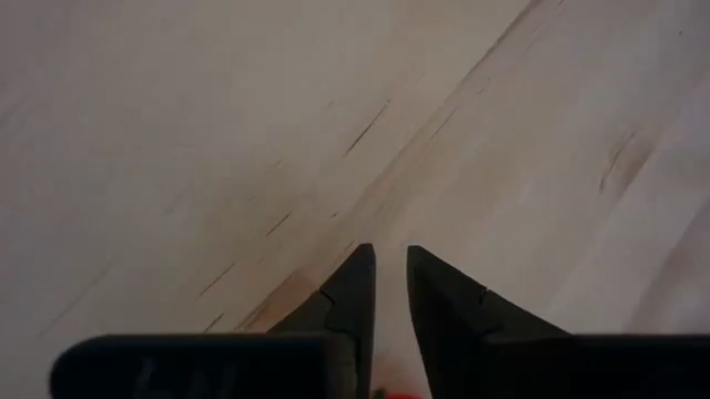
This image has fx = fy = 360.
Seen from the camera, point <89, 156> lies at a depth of 10.3 cm.
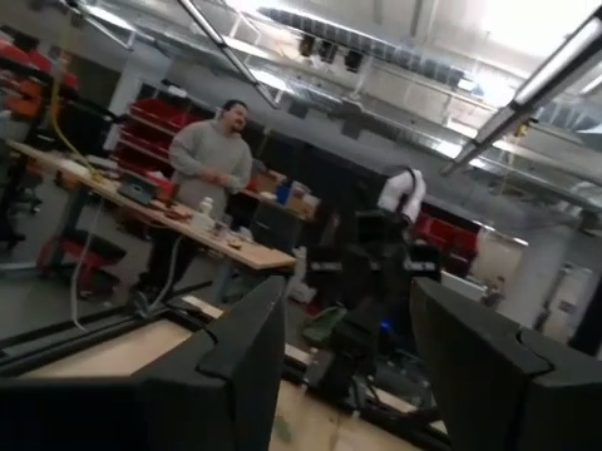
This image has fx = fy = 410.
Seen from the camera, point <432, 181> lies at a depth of 491.9 cm.
